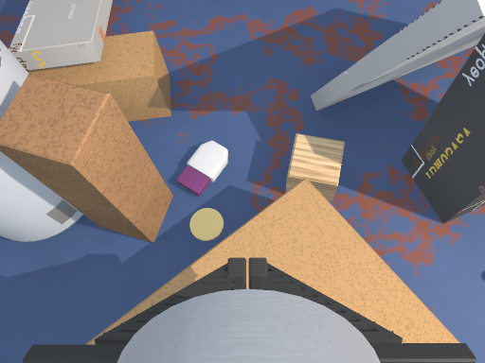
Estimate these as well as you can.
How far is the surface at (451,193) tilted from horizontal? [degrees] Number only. 90
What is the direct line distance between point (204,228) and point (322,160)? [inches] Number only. 3
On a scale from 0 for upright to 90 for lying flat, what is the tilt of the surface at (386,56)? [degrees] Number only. 0
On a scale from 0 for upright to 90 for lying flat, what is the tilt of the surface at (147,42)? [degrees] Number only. 90
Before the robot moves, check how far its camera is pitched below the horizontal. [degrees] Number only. 67
